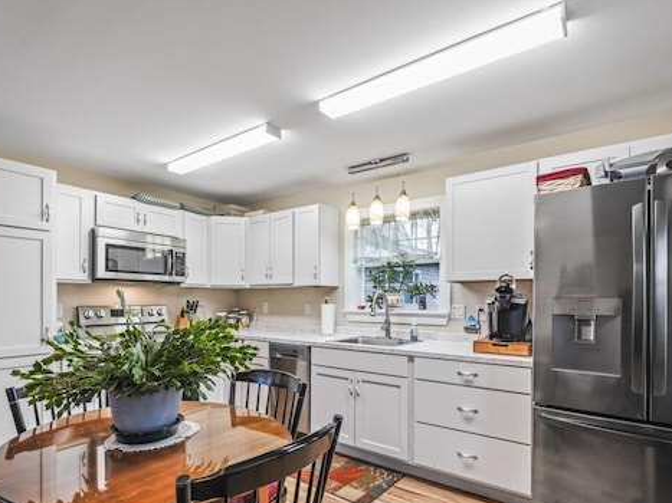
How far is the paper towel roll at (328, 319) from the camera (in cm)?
385.7
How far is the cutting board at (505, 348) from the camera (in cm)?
245.3
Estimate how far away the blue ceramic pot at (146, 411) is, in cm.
133.4
